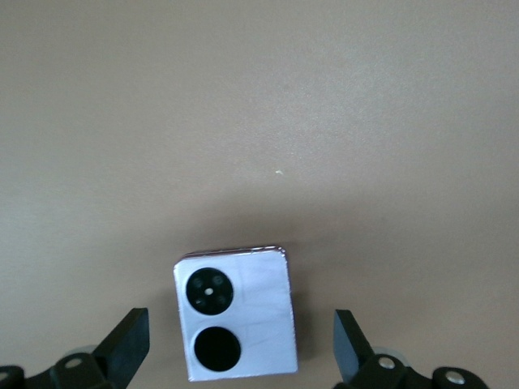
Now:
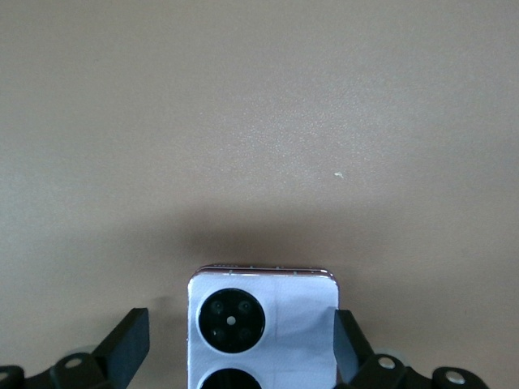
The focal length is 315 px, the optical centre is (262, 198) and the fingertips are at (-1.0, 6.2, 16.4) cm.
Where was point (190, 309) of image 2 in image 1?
[178, 287]
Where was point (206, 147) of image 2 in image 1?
[176, 164]
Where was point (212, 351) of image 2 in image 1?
[198, 315]
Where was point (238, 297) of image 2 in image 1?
[212, 274]
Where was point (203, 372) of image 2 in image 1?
[194, 332]
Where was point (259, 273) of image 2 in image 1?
[226, 254]
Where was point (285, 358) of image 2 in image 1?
[252, 314]
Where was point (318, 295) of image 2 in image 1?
[271, 265]
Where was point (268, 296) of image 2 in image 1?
[234, 270]
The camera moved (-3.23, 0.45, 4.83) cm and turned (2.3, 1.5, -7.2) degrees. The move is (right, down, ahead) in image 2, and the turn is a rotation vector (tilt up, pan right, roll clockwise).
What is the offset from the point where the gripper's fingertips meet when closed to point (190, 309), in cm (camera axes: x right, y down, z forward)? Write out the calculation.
Match in image 1: (178, 287)
Lens distortion: small
With the camera's turn undone = (178, 287) rotated by (-2.3, -1.5, 7.2) degrees = (157, 290)
Parallax in x = 157 - 190 = -33 px
Pixels from centre = 157 - 262 = -105 px
Depth = (focal length * move right - pixels from centre * move ahead) / parallax = (315 * (-3.23) - (-105) * 4.83) / (-33) = (-1017.45 - (-507.15)) / (-33) = -510.3 / (-33) = 15.5 cm
Right of the camera = (x - centre x) * depth / focal length = (190 - 262) * 15.5 / 315 = -3.5 cm
Down from the camera = (y - centre y) * depth / focal length = (309 - 198) * 15.5 / 315 = 5.5 cm
From the fingertips = (right, down, depth) - fingertips = (-3.5, 5.5, 15.5) - (-1.0, 6.2, 16.4) = (-2.5, -0.7, -0.9) cm
If I closed now, would that point be between the fingertips? maybe
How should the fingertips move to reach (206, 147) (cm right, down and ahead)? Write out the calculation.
Match in image 1: (176, 164)
Lens distortion: small
With the camera's turn undone = (176, 164) rotated by (-2.3, -1.5, 7.2) degrees = (172, 165)
Parallax in x = 172 - 206 = -34 px
Pixels from centre = 172 - 262 = -90 px
Depth = (focal length * move right - pixels from centre * move ahead) / parallax = (315 * (-3.23) - (-90) * 4.83) / (-34) = (-1017.45 - (-434.7)) / (-34) = -582.75 / (-34) = 17.1 cm
Right of the camera = (x - centre x) * depth / focal length = (206 - 262) * 17.1 / 315 = -3.0 cm
Down from the camera = (y - centre y) * depth / focal length = (147 - 198) * 17.1 / 315 = -2.8 cm
From the fingertips = (right, down, depth) - fingertips = (-3.0, -2.8, 17.1) - (-1.0, 6.2, 16.4) = (-2.0, -9.0, 0.7) cm
If I closed now, would that point be between the fingertips? no
